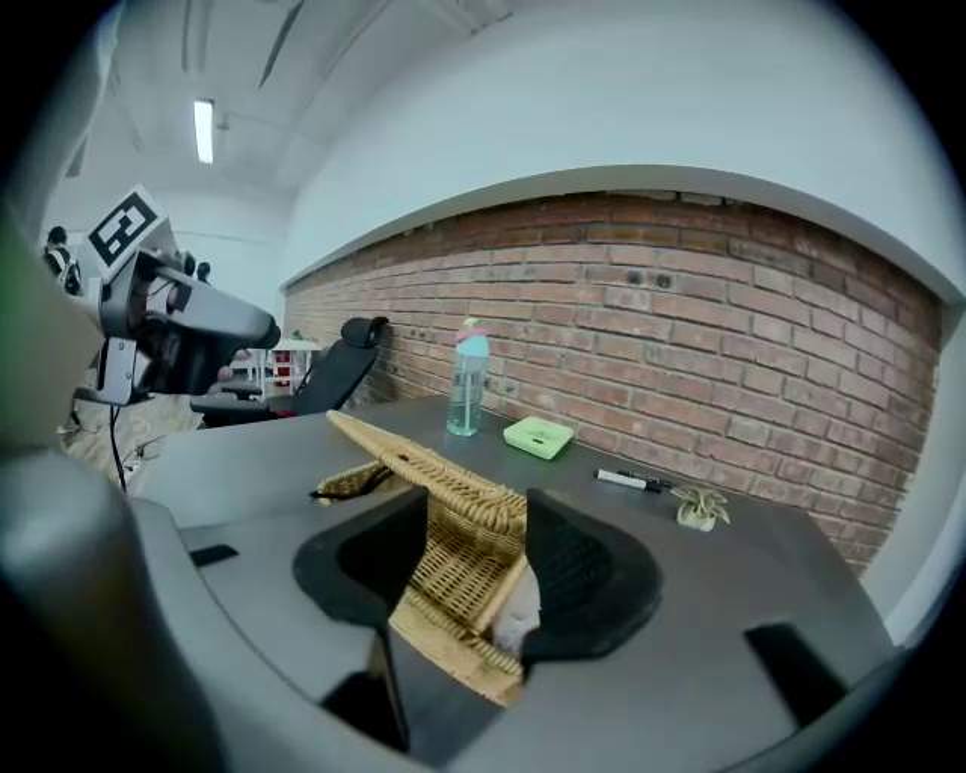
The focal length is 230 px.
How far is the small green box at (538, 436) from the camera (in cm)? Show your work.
Physical size ≈ 13.1 cm
Endpoints: (512, 425), (562, 446)
Apparent size = √((562 − 512)² + (446 − 425)²) = 54 px
Distance = focal length × physical size ÷ apparent size = 230 × 13.1 ÷ 54 = 55.8 cm
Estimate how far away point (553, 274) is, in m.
0.594
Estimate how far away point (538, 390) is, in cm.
64.6
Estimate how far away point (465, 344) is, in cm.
50.3
